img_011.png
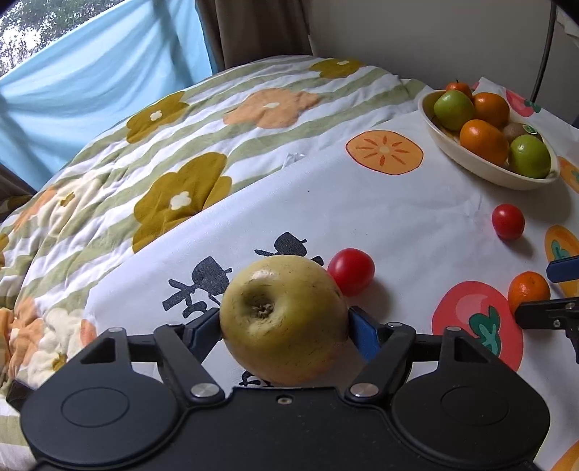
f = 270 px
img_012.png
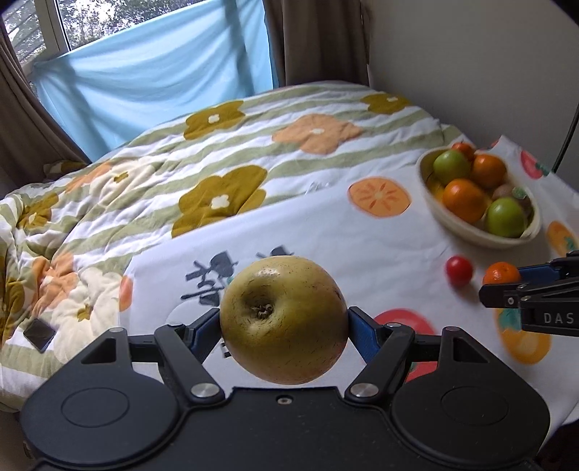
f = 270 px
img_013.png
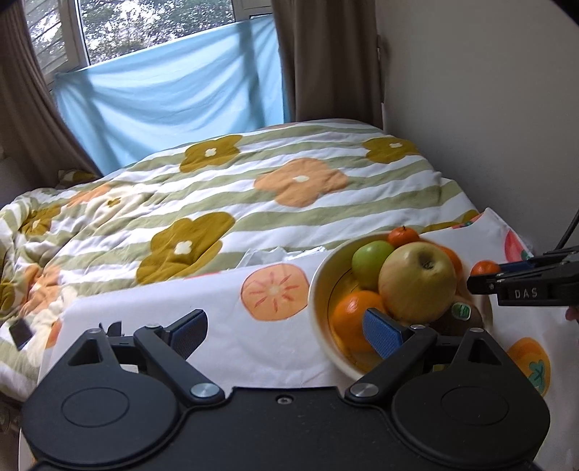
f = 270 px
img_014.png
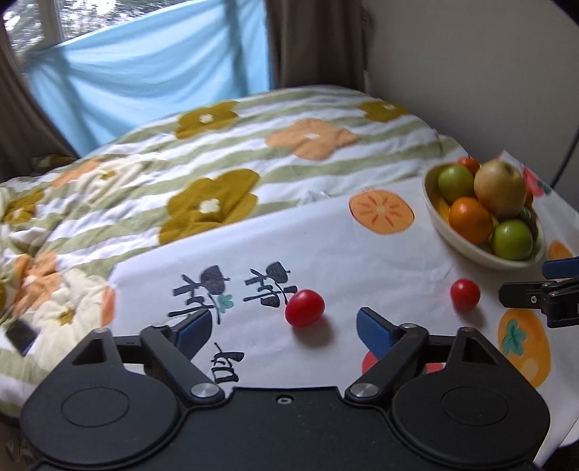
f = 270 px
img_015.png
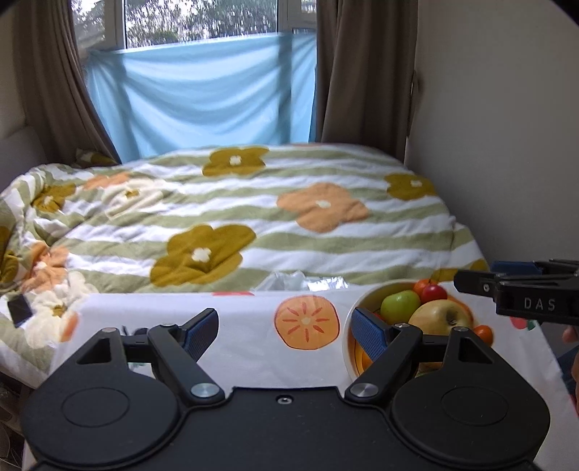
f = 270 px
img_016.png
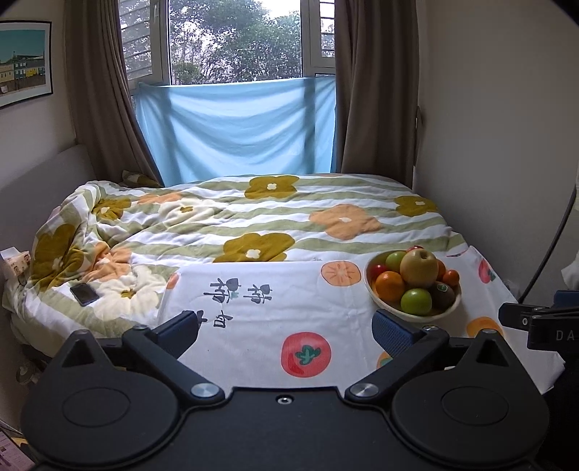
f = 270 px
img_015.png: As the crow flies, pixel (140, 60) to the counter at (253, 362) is 62.1 inches.
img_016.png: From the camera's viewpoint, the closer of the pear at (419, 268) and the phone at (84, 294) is the pear.
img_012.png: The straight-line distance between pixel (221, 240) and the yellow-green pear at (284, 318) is 9.2 inches.
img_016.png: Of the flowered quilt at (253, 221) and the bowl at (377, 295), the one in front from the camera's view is the bowl.
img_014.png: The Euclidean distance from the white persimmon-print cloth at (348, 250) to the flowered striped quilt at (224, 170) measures 21.4 inches.
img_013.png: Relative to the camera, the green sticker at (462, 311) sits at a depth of 8.5 inches.
